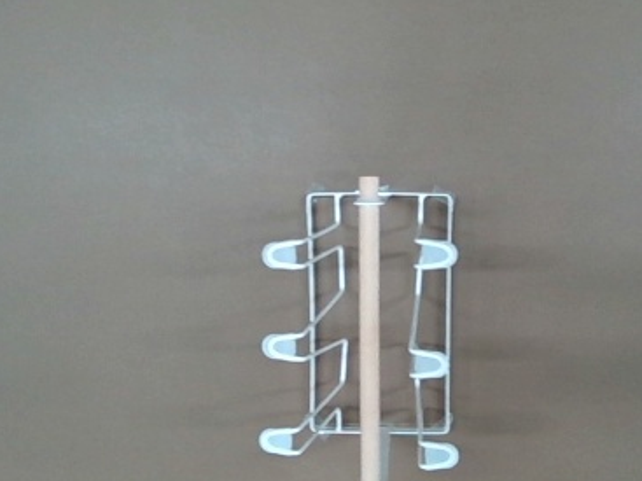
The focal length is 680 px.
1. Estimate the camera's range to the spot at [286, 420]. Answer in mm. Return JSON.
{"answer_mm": 657}
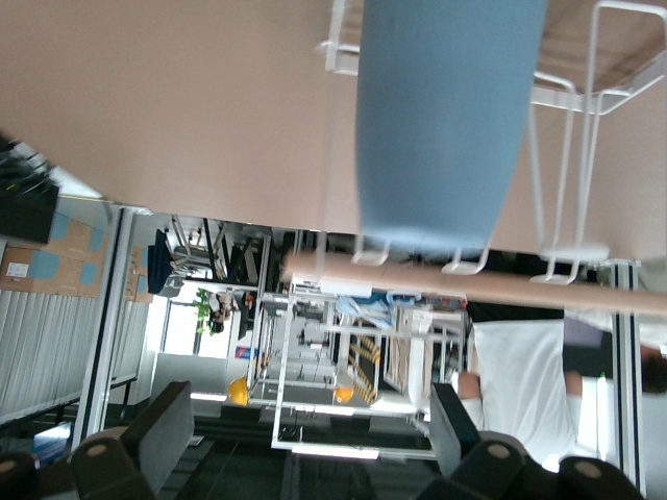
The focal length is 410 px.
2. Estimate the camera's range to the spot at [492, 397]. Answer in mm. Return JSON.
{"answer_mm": 1719}
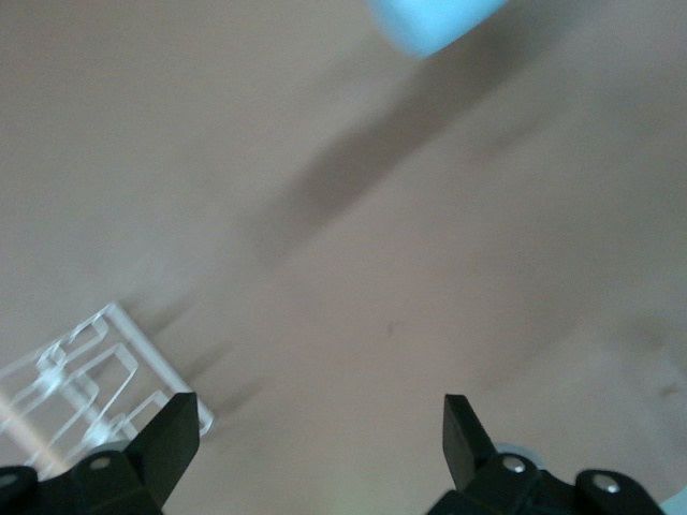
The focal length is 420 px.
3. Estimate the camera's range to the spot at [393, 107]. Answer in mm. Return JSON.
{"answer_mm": 560}
